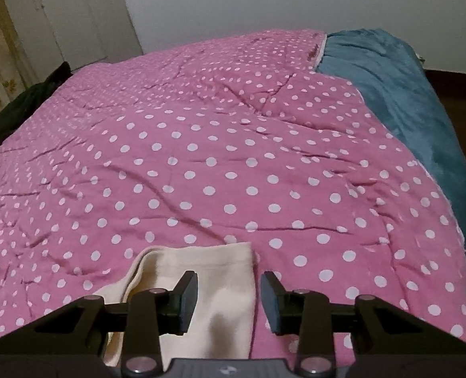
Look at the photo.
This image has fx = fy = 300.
The pink polka-dot quilt at (188, 154) and the point at (89, 55) differ in depth, and the closer of them is the pink polka-dot quilt at (188, 154).
As far as I can tell, the point at (250, 123) is 13.4in from the camera.
In this image, the depth of the point at (357, 62) is roughly 24.9in.
Looking at the point at (417, 191) and the point at (92, 61), the one further back is the point at (92, 61).
Of the two, the point at (438, 126) and the point at (37, 192), the farther is the point at (438, 126).
Between the pink polka-dot quilt at (188, 154) and the point at (250, 123), the distance is 3.7in.
